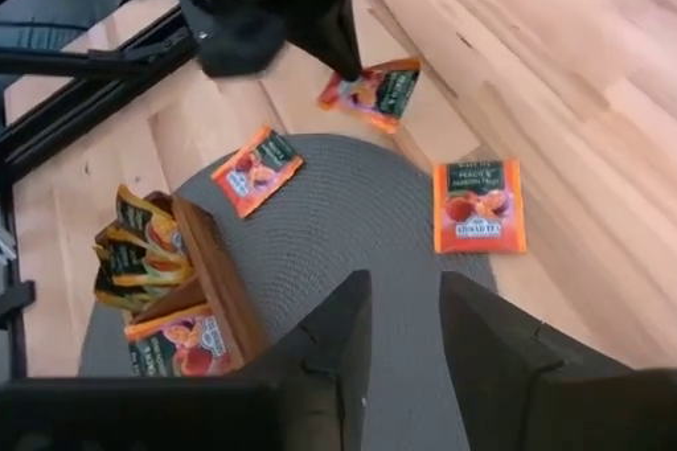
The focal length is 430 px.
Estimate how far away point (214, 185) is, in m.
0.415
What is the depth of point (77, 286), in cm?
42.8
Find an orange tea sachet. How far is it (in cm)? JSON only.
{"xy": [479, 208], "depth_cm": 32.0}
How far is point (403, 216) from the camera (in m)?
0.344
